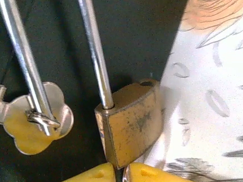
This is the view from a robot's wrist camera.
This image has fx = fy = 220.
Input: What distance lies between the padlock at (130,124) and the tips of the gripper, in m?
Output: 0.025
